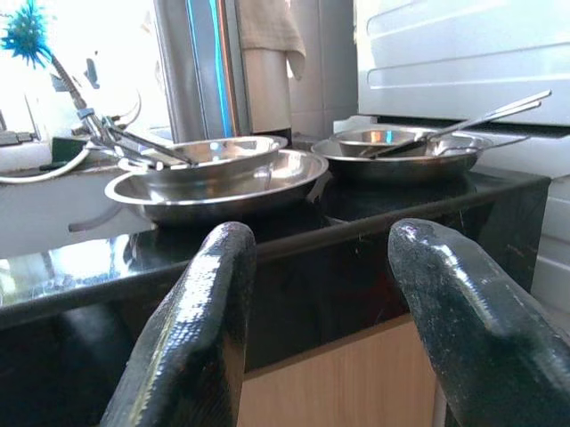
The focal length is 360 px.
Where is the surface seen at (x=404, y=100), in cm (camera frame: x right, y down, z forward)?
(20.4, -17.9, 59.9)

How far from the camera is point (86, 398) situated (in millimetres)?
232

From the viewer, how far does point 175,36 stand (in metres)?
0.454

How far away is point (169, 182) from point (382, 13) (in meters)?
0.528

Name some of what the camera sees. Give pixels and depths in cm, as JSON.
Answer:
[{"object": "nested bowls", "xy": [215, 178], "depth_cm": 28.2}]

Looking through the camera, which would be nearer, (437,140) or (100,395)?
(100,395)

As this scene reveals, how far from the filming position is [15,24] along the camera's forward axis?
18.19 inches

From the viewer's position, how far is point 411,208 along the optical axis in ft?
0.975

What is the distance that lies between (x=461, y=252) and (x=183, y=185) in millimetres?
242

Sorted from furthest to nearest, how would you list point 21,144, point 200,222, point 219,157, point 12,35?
1. point 21,144
2. point 12,35
3. point 219,157
4. point 200,222

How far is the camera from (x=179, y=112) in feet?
1.606

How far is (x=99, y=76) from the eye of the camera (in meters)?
0.686

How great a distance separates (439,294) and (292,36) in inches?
25.37

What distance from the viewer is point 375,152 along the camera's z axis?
0.342 metres

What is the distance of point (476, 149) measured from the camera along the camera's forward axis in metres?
0.333

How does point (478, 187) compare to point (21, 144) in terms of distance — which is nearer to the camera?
point (478, 187)

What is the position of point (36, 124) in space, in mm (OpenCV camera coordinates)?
(-443, -145, 626)

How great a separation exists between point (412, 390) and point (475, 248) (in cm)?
39.6
